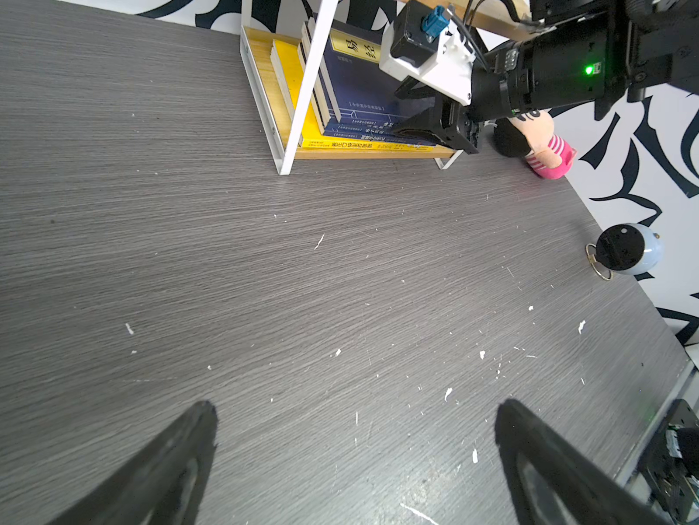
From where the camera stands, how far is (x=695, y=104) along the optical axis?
1.768 feet

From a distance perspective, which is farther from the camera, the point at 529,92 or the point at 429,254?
the point at 429,254

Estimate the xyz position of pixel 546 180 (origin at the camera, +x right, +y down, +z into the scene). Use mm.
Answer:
(438, -171, 636)

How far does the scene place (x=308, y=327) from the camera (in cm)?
29.5

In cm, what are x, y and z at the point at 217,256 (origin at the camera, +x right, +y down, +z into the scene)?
(-12.8, -0.7, 28.8)

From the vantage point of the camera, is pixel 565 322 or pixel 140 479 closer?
pixel 140 479

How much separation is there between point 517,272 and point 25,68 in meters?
0.635

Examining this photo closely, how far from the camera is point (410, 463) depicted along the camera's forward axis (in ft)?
0.931

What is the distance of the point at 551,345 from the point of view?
16.77 inches

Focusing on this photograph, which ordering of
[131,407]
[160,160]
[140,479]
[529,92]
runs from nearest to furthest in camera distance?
1. [140,479]
2. [131,407]
3. [529,92]
4. [160,160]

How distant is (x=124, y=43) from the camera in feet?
1.120

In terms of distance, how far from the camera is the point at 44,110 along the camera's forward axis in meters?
0.277

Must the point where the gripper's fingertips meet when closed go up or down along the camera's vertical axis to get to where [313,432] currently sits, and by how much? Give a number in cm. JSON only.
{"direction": "down", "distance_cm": 9.1}

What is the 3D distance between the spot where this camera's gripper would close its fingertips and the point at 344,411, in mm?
200

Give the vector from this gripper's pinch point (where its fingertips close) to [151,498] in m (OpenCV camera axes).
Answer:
(-0.046, 0.003, -0.026)

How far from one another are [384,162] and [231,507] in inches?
15.84

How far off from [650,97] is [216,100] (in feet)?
2.749

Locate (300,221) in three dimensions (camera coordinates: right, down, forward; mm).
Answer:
(-56, -46, 341)

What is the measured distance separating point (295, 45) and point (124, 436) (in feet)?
1.415

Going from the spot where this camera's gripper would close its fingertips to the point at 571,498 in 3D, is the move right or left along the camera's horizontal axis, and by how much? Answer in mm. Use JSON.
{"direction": "right", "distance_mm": 47}

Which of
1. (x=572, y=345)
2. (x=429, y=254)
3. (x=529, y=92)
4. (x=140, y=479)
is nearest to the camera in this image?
(x=140, y=479)

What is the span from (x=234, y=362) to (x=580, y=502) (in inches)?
9.74

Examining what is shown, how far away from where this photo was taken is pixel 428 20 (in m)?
0.228

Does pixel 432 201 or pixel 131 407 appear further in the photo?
pixel 432 201

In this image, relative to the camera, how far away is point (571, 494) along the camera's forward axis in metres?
0.065

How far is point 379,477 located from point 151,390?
0.202 meters

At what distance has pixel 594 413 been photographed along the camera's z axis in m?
0.404
